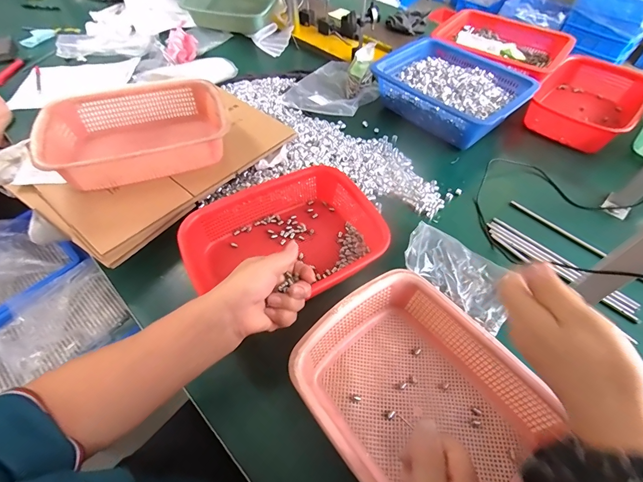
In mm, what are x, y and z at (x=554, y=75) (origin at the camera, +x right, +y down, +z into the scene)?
(600, -425, 845)

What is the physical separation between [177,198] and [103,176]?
11.3cm

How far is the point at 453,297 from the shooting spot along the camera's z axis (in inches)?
19.81

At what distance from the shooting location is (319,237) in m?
0.565

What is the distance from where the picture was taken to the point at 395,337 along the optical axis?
469mm

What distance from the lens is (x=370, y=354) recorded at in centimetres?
45.5

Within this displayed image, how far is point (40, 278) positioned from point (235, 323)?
89.4 cm

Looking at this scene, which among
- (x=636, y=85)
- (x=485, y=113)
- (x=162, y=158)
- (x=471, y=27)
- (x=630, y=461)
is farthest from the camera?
(x=471, y=27)

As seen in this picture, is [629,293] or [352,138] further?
[352,138]

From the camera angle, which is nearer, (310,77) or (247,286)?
(247,286)

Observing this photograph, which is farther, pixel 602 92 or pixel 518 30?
pixel 518 30

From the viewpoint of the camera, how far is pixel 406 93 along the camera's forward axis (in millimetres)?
743

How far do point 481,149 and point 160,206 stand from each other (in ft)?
2.227

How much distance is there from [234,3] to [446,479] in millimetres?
1403

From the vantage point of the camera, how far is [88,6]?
1.236 meters

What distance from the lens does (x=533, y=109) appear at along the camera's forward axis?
768 millimetres

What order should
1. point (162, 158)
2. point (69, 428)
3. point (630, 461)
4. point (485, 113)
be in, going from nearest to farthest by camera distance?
1. point (630, 461)
2. point (69, 428)
3. point (162, 158)
4. point (485, 113)

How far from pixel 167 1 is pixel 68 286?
3.205ft

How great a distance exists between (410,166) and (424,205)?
0.110 m

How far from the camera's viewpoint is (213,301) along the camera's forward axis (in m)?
0.327

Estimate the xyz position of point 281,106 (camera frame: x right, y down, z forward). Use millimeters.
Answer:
(-94, -319, 781)

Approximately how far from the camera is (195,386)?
0.419 m

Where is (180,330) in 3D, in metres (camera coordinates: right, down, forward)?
(-0.137, 0.088, 0.320)
